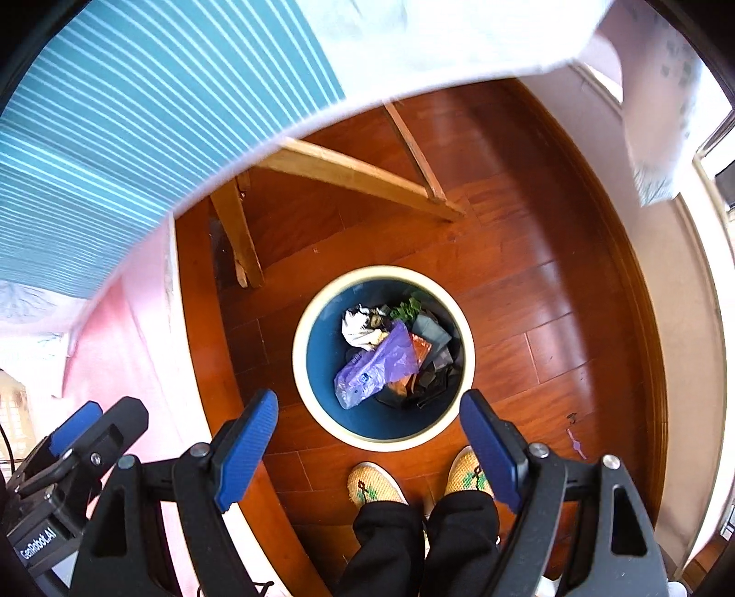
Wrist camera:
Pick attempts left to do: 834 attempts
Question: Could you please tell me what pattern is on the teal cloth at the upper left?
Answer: Thin white stripes

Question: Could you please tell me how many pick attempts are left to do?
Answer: There are 834 attempts left to do.

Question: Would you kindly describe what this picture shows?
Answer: A view from above shows a round bin holding some rubbish on a wooden floor, with a person's feet beside it and dark gripper jaws in the foreground.

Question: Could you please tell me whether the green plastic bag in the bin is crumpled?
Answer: It is crumpled, but it's purple, not green.

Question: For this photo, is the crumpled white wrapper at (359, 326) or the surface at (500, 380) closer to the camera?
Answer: The crumpled white wrapper at (359, 326) is nearer.

